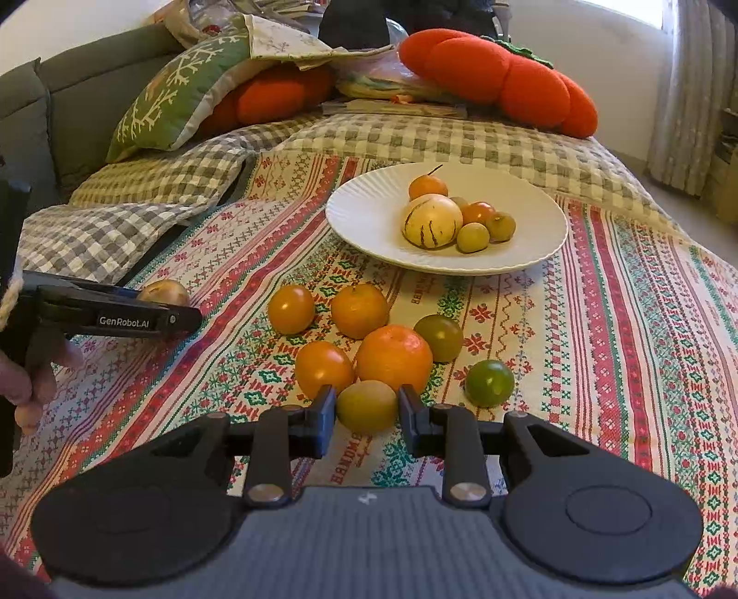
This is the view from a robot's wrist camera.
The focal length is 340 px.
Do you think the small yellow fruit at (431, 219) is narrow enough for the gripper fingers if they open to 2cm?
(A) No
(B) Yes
(A) No
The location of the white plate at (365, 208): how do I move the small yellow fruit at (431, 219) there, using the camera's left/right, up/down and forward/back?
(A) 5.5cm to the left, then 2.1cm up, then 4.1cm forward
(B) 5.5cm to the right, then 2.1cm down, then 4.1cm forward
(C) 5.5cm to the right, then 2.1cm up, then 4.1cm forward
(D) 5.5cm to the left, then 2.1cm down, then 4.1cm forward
(A) 5.5cm to the left, then 2.1cm up, then 4.1cm forward
